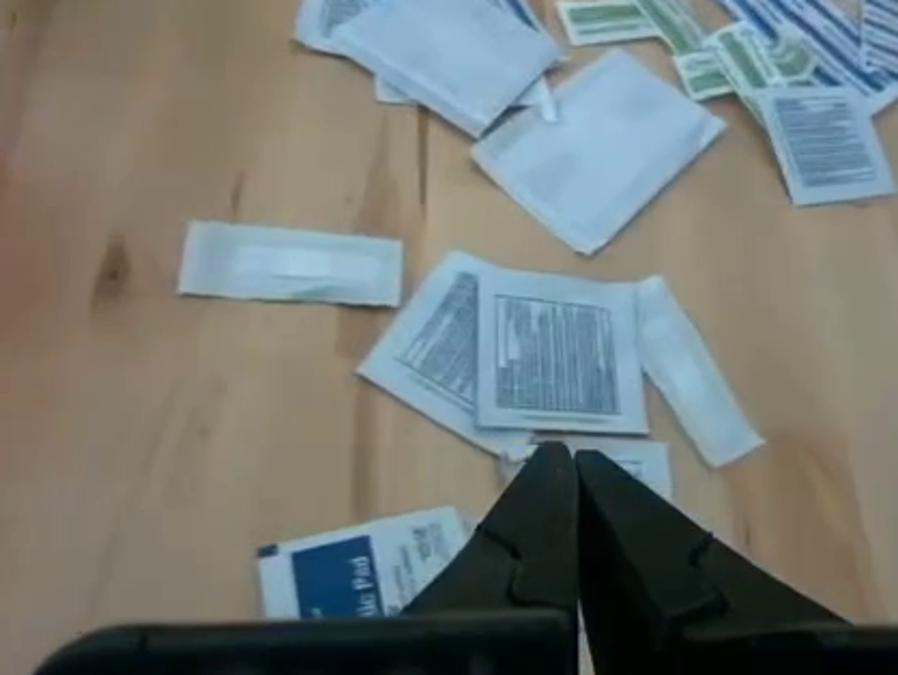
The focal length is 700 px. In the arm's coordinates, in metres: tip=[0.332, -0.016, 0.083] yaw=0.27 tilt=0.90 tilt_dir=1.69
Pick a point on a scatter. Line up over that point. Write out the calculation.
Scatter: at (555, 351)
Spot straight below the gripper: (501, 585)
Offset right in the image ≈ 0.014 m
Offset up in the image ≈ 0.066 m
Image right, in the arm's axes = (cos(yaw), sin(yaw)) = (cos(0.27), sin(0.27)) = (0.964, 0.267)
Image up, in the arm's axes = (-sin(yaw), cos(yaw)) = (-0.267, 0.964)
Move = offset right × image right + offset up × image up = 0.014 × (0.964, 0.267) + 0.066 × (-0.267, 0.964) = (-0.004, 0.067) m
New position = tip + move = (0.332, -0.016) + (-0.004, 0.067) = (0.328, 0.051) m
Length of the move = √((-0.004)² + 0.067²) = 0.067 m
Lined up before moving (within 0.02 m)? 0.067 ≥ 0.02, so no
